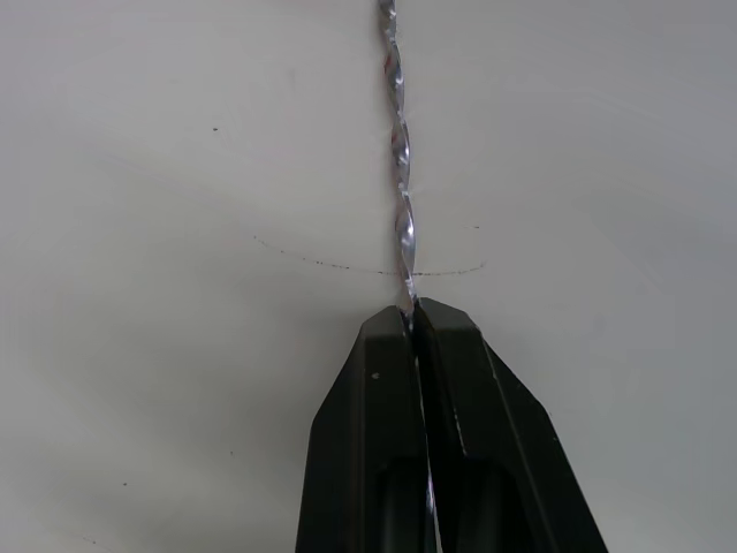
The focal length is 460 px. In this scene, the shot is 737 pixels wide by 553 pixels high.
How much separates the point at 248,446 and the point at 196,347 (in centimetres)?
2.5

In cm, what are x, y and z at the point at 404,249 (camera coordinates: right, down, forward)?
(0.8, -0.6, 10.1)

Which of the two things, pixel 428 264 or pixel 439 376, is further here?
pixel 428 264

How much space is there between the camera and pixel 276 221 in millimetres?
106

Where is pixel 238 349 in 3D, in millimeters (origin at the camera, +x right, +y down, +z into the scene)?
(-28, 16, 100)

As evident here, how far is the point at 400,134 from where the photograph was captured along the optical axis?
10.5cm

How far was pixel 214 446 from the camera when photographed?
0.315ft

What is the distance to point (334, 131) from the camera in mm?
108

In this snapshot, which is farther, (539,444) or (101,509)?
(101,509)

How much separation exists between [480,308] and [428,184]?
3.0 cm

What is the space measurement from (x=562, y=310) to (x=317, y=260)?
0.05 metres

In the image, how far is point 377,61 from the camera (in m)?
0.11

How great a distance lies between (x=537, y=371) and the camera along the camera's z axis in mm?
92

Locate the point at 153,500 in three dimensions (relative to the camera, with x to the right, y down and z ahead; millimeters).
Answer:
(-46, 48, 96)

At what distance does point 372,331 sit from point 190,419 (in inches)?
1.91

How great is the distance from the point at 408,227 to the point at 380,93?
1.35 inches

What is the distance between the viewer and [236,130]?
4.39 inches

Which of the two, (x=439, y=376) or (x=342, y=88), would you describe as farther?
(x=342, y=88)

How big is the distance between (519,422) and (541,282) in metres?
0.04

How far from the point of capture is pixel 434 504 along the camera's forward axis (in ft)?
0.24

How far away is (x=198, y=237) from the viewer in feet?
0.35
